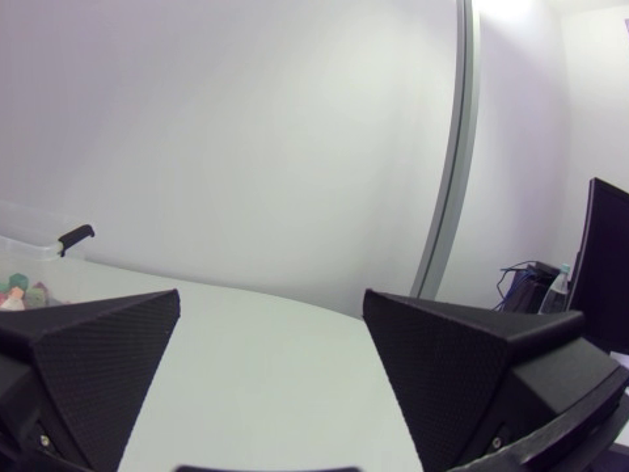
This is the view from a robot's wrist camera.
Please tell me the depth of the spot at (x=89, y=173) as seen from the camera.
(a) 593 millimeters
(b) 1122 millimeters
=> a
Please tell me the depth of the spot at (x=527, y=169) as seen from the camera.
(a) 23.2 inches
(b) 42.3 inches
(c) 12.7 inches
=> b
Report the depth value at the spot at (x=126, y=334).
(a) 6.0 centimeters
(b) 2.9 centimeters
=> a
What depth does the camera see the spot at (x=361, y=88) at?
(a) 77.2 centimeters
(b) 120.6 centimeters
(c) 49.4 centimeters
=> a
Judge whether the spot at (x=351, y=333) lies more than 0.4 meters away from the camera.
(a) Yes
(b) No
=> a
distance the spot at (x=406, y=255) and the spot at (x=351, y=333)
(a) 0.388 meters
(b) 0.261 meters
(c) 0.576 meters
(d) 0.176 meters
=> a
